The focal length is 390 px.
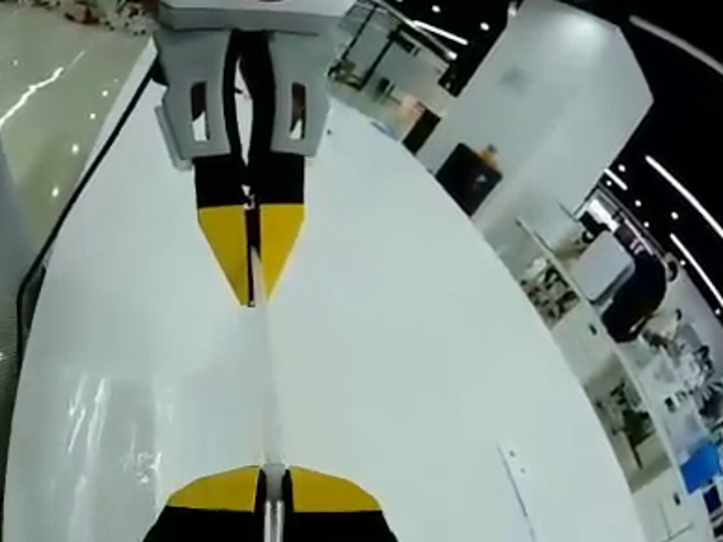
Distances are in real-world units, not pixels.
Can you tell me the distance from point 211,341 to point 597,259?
2804 millimetres

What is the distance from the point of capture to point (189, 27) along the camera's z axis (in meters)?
0.134

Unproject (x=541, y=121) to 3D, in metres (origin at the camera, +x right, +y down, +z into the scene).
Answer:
(1.365, -1.063, 2.552)

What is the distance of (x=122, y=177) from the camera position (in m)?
0.431

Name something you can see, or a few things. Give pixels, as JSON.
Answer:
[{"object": "zip bag", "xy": [263, 379]}]

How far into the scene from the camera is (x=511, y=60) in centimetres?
273.6

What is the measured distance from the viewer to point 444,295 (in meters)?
0.770

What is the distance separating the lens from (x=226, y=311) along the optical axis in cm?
38.8

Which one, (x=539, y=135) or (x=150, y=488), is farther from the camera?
(x=539, y=135)

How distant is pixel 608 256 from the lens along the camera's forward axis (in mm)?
2407

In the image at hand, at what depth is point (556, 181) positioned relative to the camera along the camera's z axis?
2733 millimetres

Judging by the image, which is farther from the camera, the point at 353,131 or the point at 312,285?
the point at 353,131

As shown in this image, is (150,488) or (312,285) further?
(312,285)

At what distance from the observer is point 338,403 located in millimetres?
395

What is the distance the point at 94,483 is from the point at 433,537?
12.63 inches

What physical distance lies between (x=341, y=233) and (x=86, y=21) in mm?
4933

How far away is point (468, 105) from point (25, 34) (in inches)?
171.61

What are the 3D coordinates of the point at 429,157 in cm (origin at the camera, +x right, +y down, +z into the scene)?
(59.3, -93.3, 318.8)
